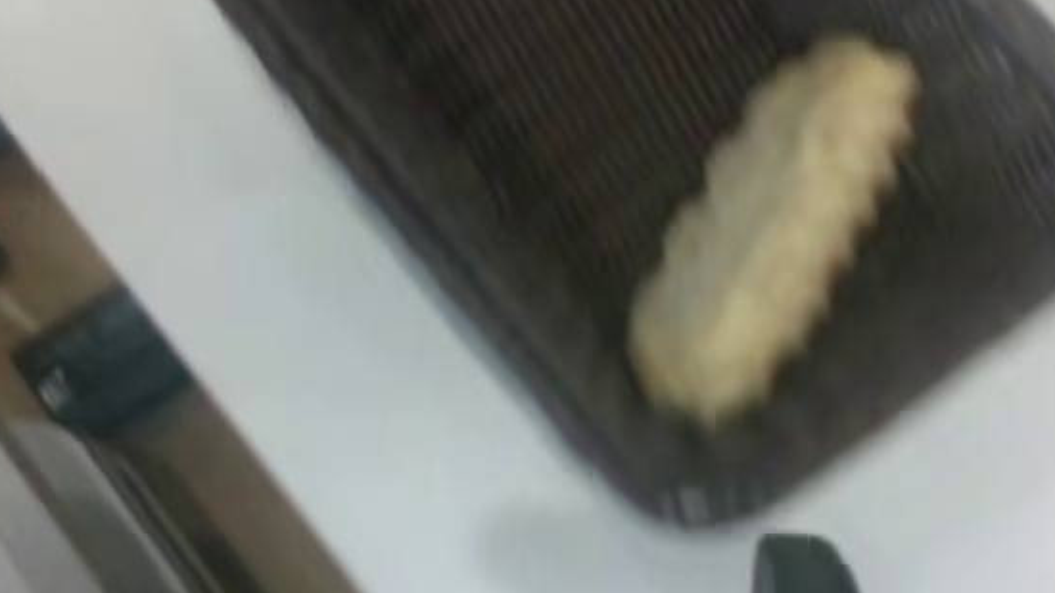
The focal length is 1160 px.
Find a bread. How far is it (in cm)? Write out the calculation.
Position in the image: (733, 300)
Edge pixels: (673, 408), (867, 42)
Apparent size = √((867 - 673)² + (408 - 42)²) = 414 px
Physical size ≈ 14.2 cm
Depth = focal length × physical size / apparent size = 1160 × 14.2 / 414 = 39.8 cm
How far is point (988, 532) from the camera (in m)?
0.439
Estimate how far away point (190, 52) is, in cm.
45.7
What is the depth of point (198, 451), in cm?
121.8
